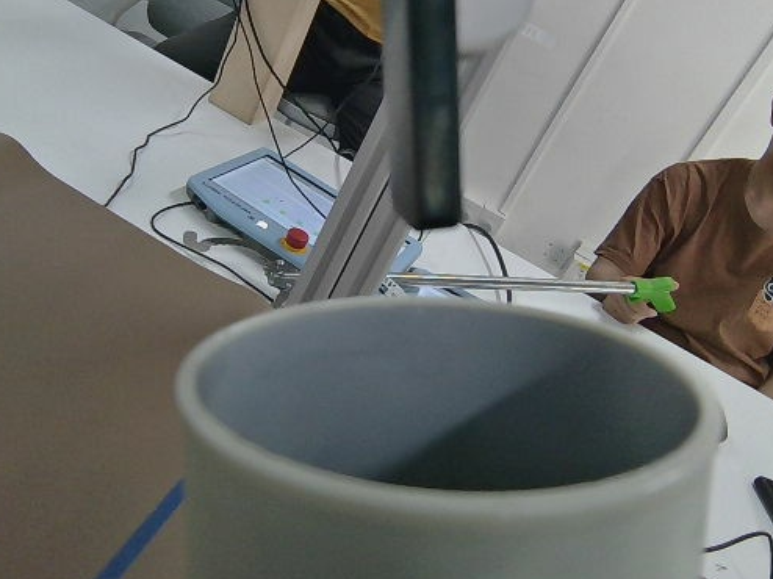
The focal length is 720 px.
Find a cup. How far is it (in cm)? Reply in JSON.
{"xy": [402, 448], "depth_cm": 15.5}
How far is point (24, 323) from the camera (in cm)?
51.2
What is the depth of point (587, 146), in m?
2.380
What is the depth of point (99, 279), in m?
0.586
